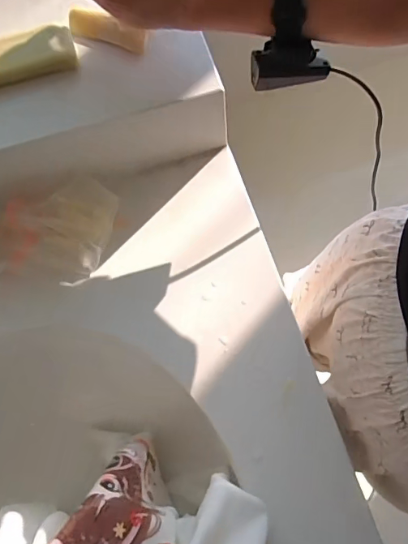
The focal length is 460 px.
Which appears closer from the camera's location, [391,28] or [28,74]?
[391,28]

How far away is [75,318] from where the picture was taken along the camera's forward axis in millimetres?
480

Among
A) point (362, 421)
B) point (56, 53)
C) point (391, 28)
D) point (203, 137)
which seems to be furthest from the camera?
point (203, 137)

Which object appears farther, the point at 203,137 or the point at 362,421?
the point at 203,137

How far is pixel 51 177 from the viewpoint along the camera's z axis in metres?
0.48

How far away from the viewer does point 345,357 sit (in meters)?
0.41

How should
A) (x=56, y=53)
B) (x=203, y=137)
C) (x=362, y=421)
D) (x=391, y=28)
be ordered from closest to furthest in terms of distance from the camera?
(x=391, y=28) < (x=362, y=421) < (x=56, y=53) < (x=203, y=137)

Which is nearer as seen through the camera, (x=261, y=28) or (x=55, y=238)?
(x=261, y=28)

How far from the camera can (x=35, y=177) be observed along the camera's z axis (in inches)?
18.55

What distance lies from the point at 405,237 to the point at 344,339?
0.352 feet

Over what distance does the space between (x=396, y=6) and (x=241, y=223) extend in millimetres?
252

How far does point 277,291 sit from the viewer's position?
1.553 feet

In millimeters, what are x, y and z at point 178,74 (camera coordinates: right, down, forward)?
(-27, -210, 478)

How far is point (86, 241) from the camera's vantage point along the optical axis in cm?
48.6

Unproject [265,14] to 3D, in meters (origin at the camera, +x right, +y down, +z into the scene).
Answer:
(0.051, -0.213, 0.364)

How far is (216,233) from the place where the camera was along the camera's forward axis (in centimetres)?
50.4

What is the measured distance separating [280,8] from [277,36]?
0.088ft

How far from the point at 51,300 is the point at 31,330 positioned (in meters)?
0.04

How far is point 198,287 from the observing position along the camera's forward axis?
1.574 feet

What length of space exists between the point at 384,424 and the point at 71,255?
1.106 feet

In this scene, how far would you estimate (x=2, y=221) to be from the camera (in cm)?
48.5

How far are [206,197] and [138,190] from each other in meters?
0.08

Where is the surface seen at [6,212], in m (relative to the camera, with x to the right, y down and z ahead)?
(-0.202, -0.063, 0.483)
